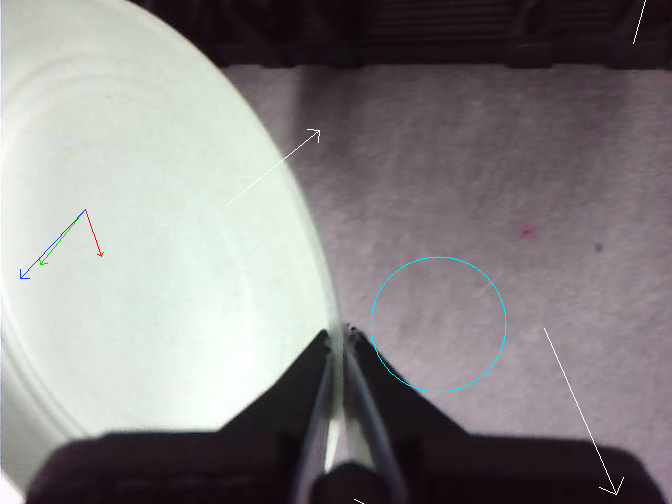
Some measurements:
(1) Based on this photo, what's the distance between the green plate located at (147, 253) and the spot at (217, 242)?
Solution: 0.032 meters
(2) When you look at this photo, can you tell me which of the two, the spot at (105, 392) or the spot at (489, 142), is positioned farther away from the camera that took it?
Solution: the spot at (489, 142)
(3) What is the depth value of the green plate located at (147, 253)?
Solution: 0.176 meters
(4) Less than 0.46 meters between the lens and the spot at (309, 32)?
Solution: yes
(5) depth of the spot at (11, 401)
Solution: 0.198 meters
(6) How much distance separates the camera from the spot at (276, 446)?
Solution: 0.057 meters
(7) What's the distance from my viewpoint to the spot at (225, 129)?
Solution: 0.146 meters
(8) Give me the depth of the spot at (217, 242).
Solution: 0.164 meters
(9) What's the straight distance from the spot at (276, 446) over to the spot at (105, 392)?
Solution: 0.169 meters
